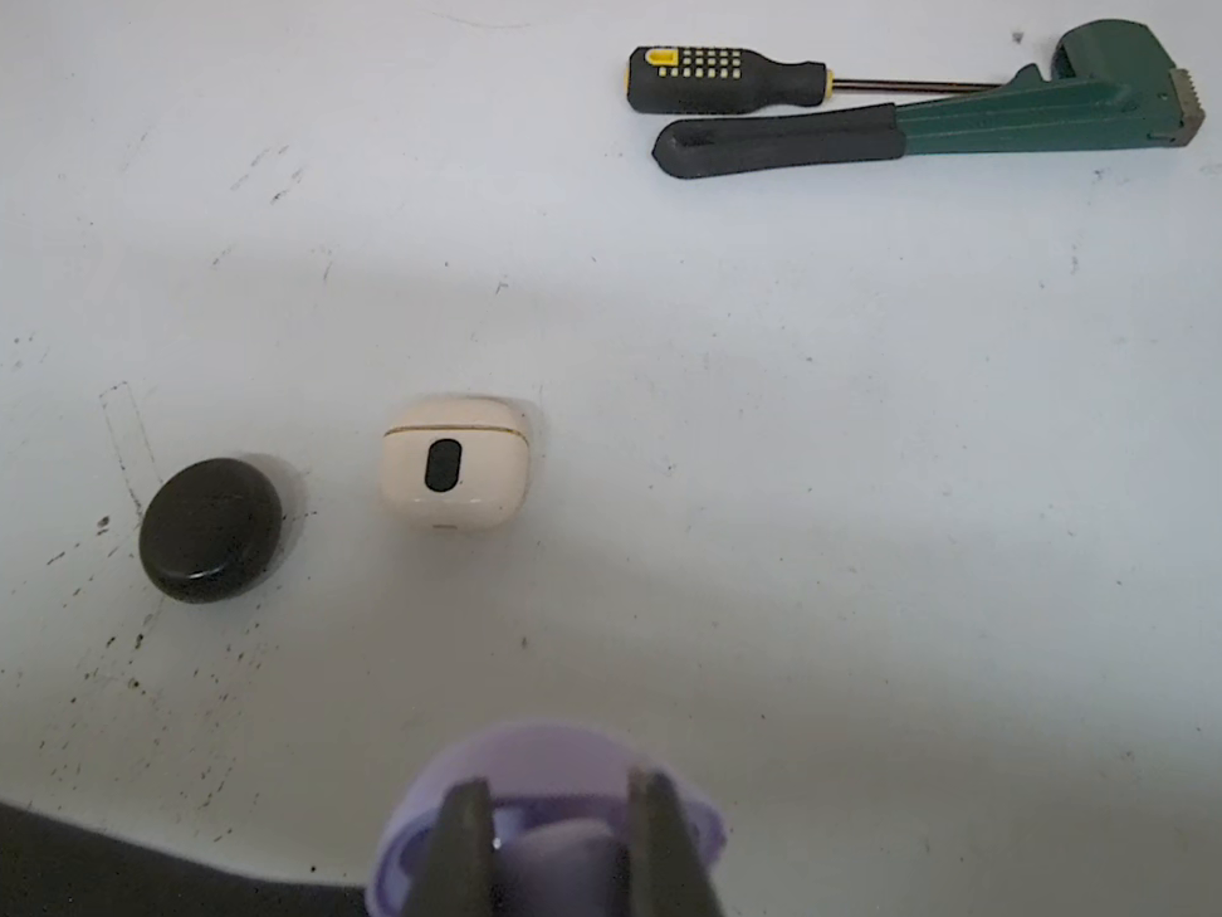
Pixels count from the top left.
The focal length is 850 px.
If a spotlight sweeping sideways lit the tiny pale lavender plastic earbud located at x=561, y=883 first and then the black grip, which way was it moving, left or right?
right
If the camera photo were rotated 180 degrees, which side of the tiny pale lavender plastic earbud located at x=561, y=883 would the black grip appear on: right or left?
left
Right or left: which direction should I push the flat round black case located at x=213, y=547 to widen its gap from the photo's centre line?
left
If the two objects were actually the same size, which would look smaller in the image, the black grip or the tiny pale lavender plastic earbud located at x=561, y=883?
the black grip
